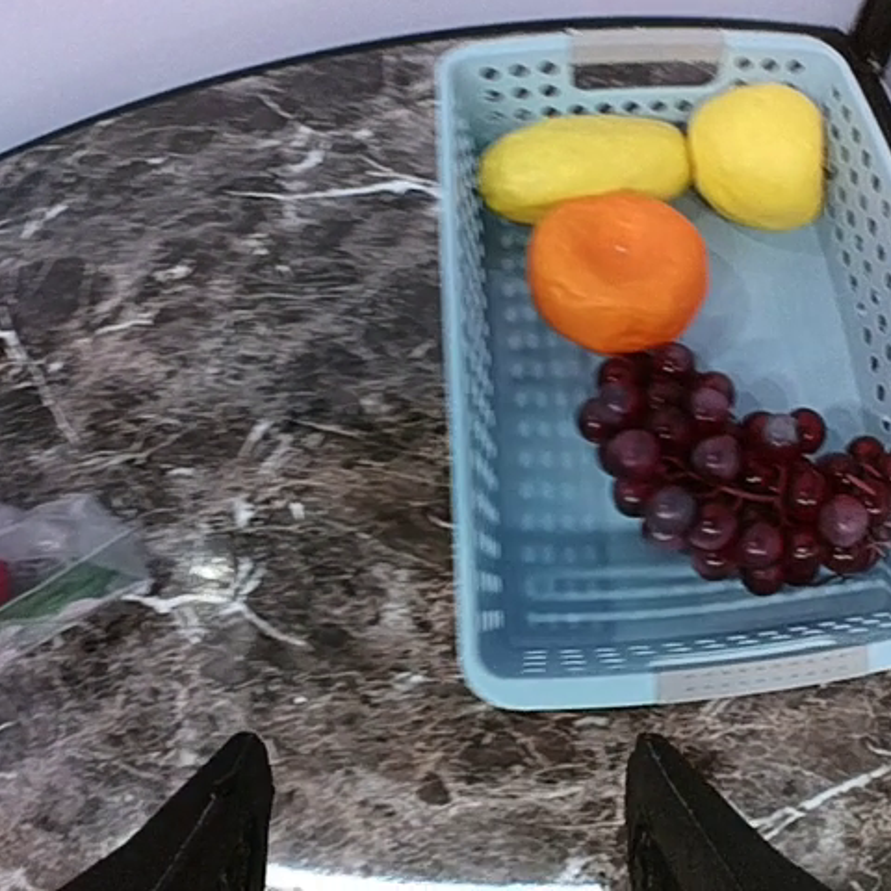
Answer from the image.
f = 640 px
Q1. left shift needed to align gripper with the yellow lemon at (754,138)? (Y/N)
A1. N

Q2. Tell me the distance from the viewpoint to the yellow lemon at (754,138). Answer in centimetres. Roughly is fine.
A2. 26

